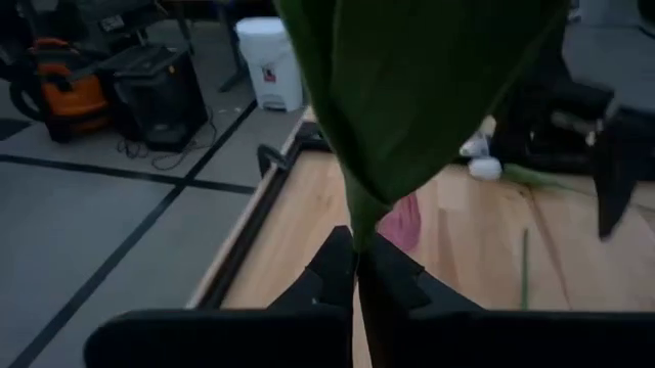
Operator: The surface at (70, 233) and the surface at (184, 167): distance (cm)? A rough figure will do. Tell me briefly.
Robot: As the crow flies, the surface at (70, 233) to the surface at (184, 167) is 69 centimetres.
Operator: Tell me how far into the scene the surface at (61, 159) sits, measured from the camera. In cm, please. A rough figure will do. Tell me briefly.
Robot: From where the picture was taken, the surface at (61, 159) is about 222 centimetres away.
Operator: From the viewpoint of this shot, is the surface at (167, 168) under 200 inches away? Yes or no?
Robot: Yes.
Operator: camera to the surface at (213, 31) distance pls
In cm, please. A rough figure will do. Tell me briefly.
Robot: The camera is separated from the surface at (213, 31) by 409 centimetres.
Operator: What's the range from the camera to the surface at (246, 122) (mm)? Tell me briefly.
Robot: The camera is separated from the surface at (246, 122) by 2499 millimetres.
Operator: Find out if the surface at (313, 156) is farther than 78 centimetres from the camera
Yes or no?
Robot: No.
